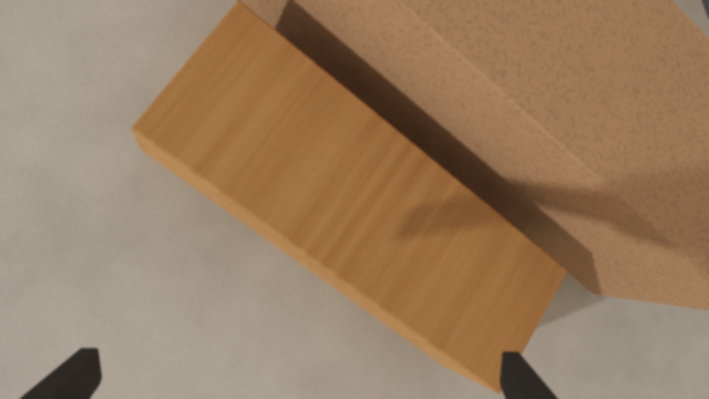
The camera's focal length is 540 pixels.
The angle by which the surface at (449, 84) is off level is 90 degrees.
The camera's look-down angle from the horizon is 72 degrees.
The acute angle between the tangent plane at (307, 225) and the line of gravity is 90 degrees.
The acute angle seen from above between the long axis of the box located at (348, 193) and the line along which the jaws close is 35 degrees.
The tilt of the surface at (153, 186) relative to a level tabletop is 0 degrees.
